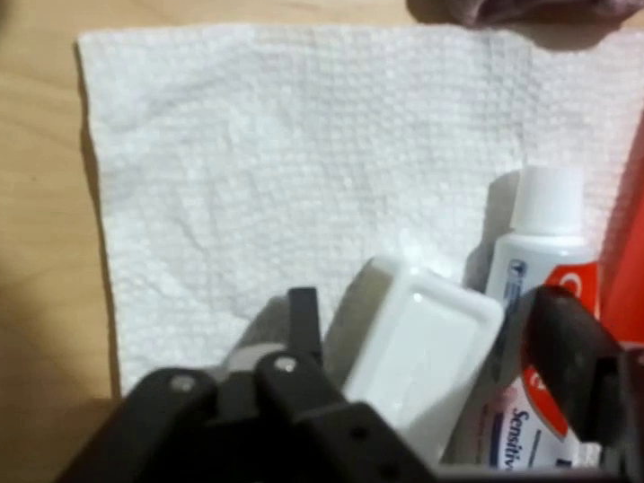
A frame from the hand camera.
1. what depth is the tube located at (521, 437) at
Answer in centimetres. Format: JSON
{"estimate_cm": 16.7}
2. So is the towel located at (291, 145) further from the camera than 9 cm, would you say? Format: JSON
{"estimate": true}
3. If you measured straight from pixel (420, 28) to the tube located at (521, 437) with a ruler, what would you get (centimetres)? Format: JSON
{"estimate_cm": 10.7}
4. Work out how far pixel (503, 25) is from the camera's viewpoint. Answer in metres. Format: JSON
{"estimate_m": 0.173}
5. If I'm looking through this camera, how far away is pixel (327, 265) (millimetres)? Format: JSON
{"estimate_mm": 168}
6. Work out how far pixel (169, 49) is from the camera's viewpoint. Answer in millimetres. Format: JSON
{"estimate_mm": 157}
